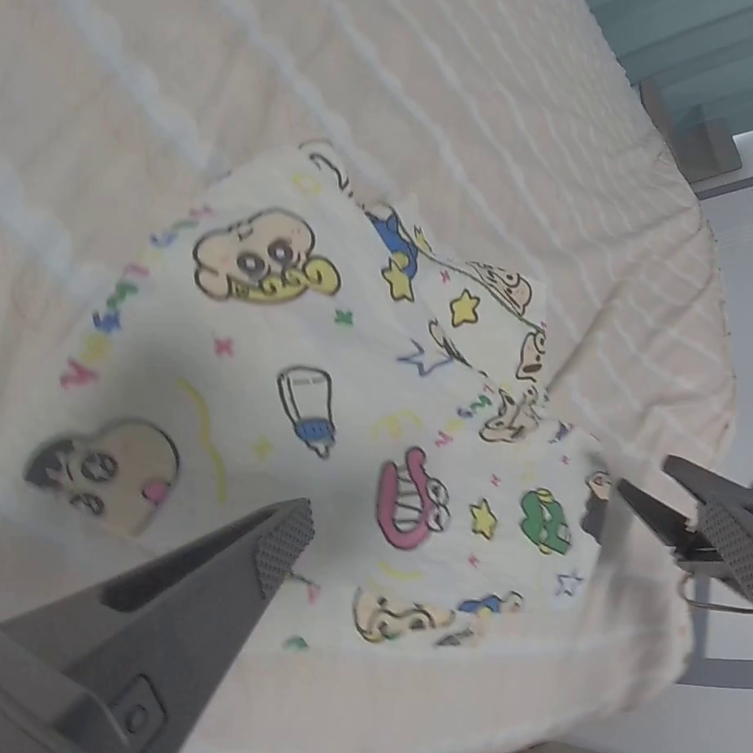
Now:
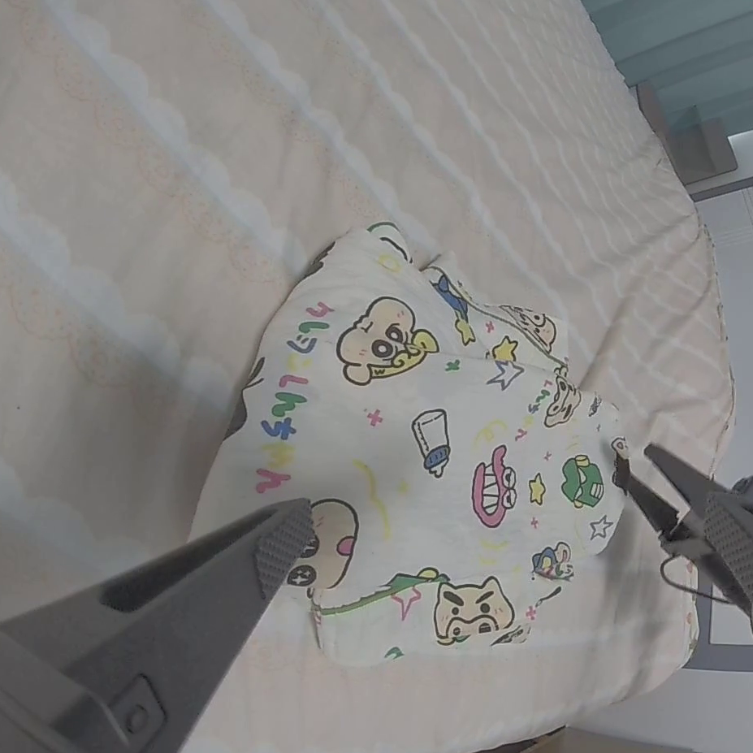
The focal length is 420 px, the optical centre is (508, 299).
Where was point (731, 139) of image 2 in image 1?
[735, 138]
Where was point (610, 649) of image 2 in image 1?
[592, 661]
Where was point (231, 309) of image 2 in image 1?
[139, 216]
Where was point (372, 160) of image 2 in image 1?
[324, 91]
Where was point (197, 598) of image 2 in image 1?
on the gripper
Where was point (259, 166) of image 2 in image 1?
[193, 80]
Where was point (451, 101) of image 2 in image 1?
[423, 52]
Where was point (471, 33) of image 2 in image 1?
out of view
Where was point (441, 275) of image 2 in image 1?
[391, 214]
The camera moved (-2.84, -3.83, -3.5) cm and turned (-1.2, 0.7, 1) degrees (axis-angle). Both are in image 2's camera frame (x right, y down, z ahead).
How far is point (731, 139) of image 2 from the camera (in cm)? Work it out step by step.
In image 1: (735, 138)
Lens distortion: too large to triangulate
Depth by eye ≈ 157.5 cm
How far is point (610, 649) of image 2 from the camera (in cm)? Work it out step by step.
In image 1: (592, 661)
Lens distortion: too large to triangulate
Depth by eye ≈ 38.6 cm
